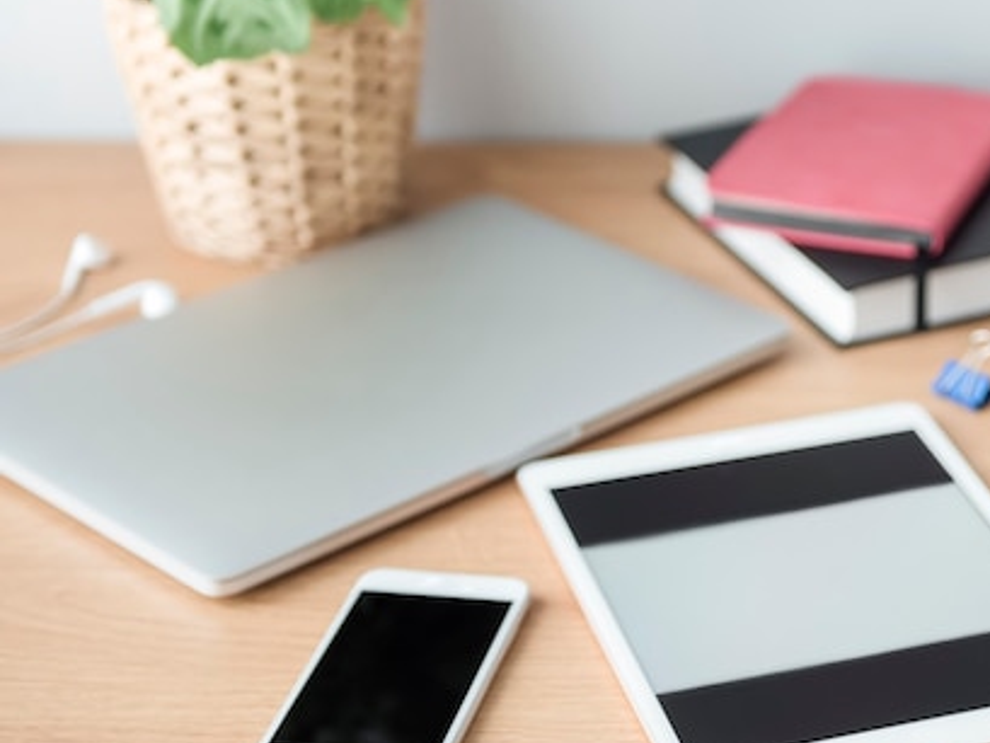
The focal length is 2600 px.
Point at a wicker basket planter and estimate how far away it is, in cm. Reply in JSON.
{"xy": [269, 127], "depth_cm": 114.0}
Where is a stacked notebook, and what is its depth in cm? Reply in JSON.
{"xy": [911, 235], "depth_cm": 113.7}
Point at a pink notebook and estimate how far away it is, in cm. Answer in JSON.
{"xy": [867, 163], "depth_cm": 118.6}
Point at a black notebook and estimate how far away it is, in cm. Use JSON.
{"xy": [940, 291], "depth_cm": 114.6}
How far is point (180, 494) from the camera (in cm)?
101.5
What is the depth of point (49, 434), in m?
1.050
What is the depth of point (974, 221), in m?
1.174
